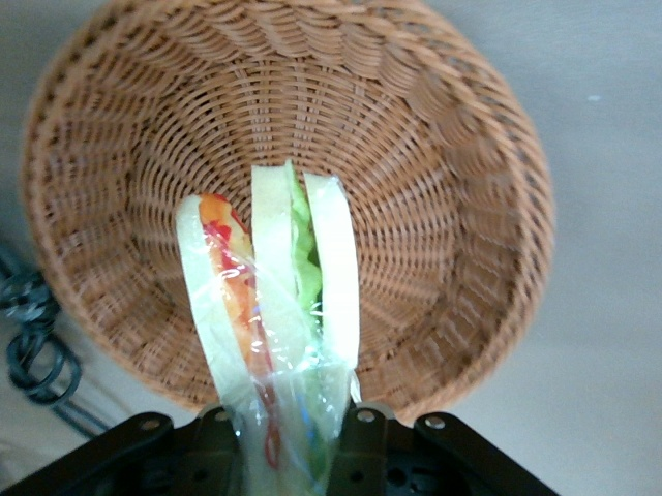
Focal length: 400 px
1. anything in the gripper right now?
Yes, it's holding a sandwich in clear plastic wrap.
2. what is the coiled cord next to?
It's next to the wicker basket, on its left side.
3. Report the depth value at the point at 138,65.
20.0 cm.
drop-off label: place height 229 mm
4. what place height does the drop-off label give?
The label gives 229 mm.
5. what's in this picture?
A black gripper and a white-bread sandwich in clear wrap over a round brown wicker basket, with a dark coiled cord off to the left on a pale surface.
